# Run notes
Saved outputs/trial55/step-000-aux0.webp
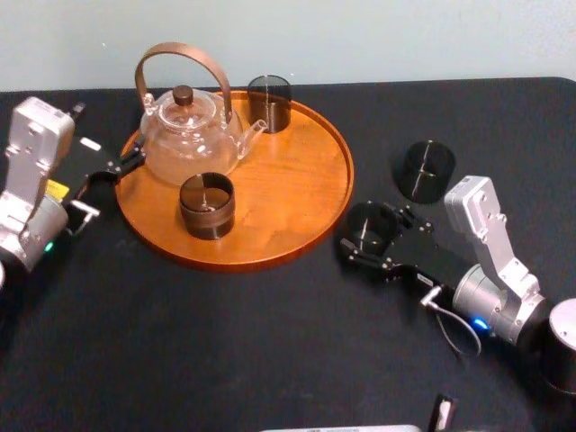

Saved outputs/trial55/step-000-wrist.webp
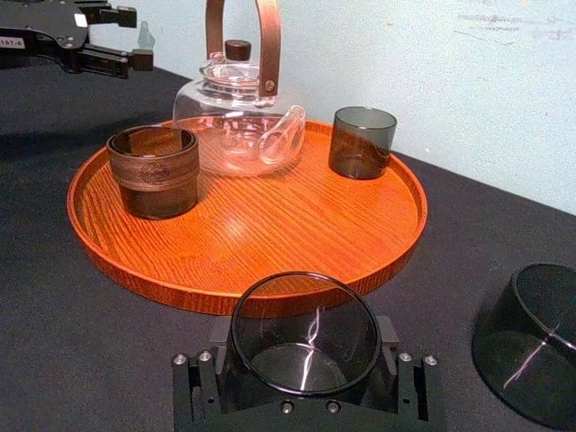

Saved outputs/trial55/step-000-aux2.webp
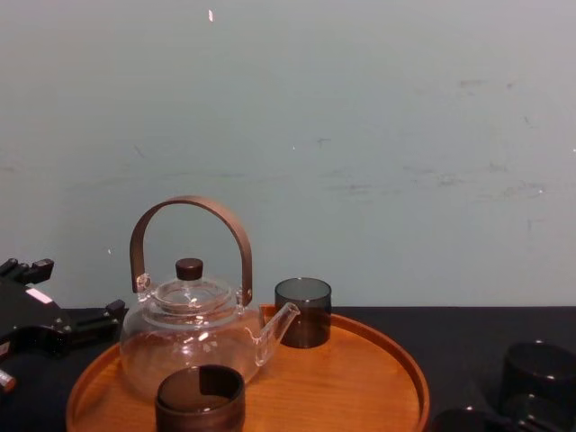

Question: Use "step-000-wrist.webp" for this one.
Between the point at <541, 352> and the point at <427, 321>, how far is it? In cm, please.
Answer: 7.3 centimeters

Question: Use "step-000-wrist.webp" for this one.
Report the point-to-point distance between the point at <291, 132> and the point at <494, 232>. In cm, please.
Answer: 21.0 centimeters

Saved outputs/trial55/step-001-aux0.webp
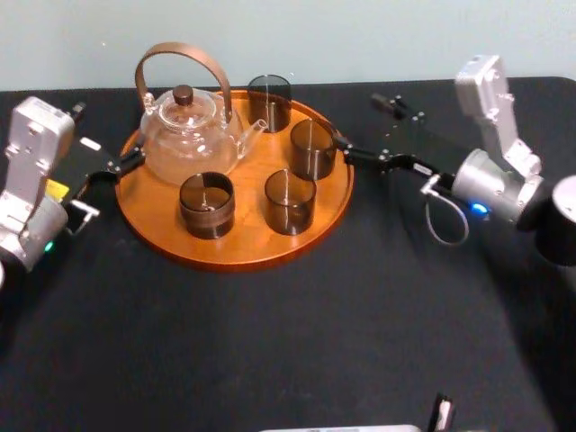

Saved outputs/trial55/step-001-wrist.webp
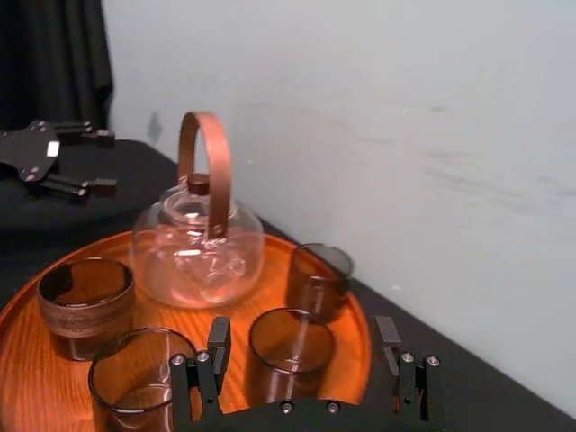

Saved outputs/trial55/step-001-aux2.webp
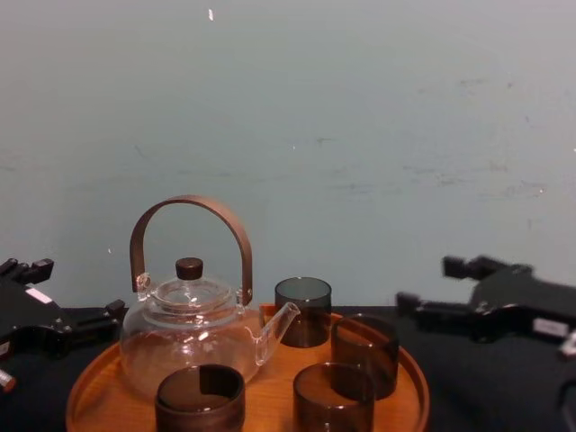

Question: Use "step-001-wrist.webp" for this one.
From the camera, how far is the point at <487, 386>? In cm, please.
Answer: 32.6 centimeters

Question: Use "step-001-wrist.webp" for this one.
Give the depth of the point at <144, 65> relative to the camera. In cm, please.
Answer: 77.4 centimeters

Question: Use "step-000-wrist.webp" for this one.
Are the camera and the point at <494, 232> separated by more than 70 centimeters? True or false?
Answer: False

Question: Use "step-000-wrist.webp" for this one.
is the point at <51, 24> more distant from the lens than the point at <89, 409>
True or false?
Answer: True

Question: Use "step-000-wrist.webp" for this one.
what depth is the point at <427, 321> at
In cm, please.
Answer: 23.3 centimeters

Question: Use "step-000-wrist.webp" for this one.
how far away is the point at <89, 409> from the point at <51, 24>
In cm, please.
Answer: 31.6 centimeters

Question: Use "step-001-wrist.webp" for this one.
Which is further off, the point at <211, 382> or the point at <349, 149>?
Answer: The point at <349, 149>

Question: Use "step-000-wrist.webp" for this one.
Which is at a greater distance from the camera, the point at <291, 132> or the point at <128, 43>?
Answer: The point at <128, 43>

